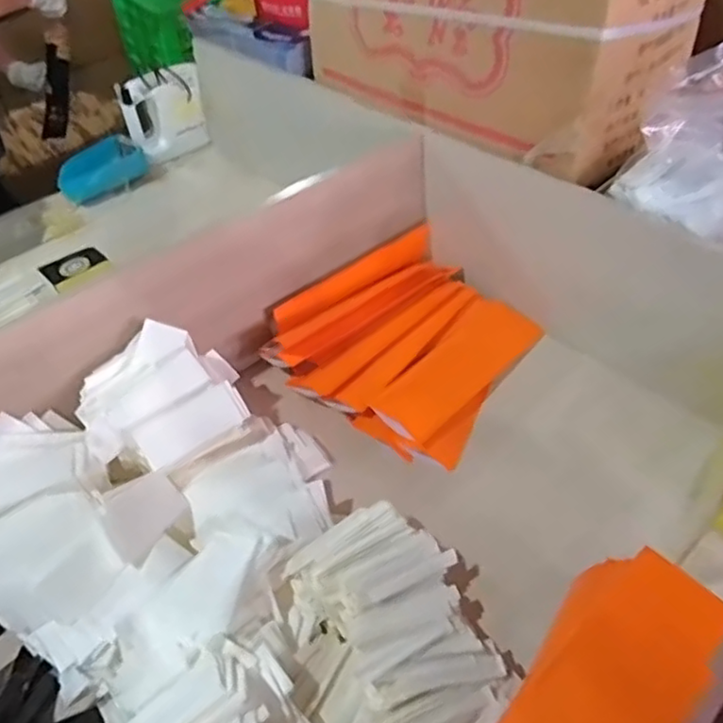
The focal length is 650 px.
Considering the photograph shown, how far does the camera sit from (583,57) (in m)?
0.663

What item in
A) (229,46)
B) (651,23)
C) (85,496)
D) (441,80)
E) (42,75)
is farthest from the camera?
(42,75)

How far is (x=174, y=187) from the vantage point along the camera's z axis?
114.9cm

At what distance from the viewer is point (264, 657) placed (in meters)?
0.509

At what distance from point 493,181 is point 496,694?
0.573m

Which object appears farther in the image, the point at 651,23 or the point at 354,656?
the point at 651,23

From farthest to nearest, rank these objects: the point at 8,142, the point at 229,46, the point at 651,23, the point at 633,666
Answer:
the point at 8,142 → the point at 229,46 → the point at 651,23 → the point at 633,666

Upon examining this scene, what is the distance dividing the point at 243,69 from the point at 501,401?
2.296 ft

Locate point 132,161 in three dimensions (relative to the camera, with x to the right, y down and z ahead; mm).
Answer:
(-400, -349, 1130)

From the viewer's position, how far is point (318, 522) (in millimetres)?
624

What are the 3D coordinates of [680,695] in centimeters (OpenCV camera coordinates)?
(24.2, 25.3, 49.2)

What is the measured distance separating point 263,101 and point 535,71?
0.520 meters

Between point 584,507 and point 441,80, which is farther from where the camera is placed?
point 441,80

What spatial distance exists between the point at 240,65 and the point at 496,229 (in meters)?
0.535

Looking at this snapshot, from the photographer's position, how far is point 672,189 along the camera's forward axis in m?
0.676

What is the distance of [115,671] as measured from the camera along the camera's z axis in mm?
505

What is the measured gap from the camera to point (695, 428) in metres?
0.715

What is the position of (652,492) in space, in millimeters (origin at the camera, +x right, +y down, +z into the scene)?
(307, 138, 681)

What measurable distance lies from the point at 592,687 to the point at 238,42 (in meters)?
1.020

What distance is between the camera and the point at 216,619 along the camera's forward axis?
532mm

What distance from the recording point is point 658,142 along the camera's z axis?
2.119ft

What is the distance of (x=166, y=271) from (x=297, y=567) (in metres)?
0.385

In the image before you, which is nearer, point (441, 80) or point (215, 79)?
point (441, 80)
